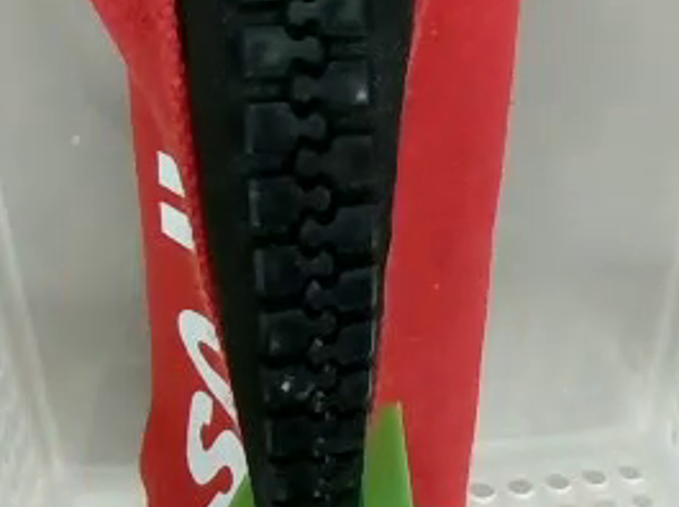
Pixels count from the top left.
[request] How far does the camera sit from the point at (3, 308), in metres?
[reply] 0.23 metres
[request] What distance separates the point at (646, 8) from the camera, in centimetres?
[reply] 20 centimetres
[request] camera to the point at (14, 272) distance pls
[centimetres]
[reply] 23 centimetres
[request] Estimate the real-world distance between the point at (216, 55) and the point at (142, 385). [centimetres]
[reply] 18 centimetres
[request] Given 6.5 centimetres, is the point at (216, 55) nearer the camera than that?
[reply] no
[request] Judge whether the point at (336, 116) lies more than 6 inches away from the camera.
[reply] no
